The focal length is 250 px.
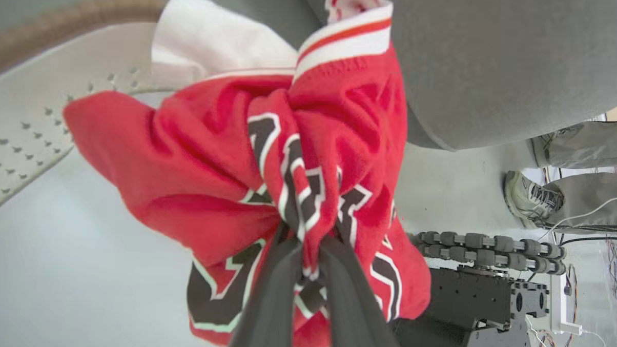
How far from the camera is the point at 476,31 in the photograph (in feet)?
0.729

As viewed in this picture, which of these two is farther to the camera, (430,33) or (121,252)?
(430,33)

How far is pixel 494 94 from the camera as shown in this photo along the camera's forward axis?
0.822 feet

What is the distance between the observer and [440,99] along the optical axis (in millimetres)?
280

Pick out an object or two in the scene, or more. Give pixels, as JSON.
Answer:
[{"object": "red jersey", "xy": [206, 159]}]

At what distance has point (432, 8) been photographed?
0.227m

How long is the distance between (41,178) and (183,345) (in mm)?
169

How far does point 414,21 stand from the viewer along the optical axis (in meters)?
0.241

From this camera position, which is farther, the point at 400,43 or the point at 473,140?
the point at 473,140

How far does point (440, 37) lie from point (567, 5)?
0.093 metres

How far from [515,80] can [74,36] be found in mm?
330

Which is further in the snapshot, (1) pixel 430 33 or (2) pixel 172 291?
(1) pixel 430 33

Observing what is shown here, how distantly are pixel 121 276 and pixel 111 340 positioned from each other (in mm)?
48

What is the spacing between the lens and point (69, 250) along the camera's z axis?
16.8 centimetres

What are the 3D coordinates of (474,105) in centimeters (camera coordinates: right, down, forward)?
(17.7, -7.2, 26.8)

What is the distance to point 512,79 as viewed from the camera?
0.771ft

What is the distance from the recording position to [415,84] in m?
0.284

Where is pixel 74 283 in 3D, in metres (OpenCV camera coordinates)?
(-0.171, 0.080, 0.167)
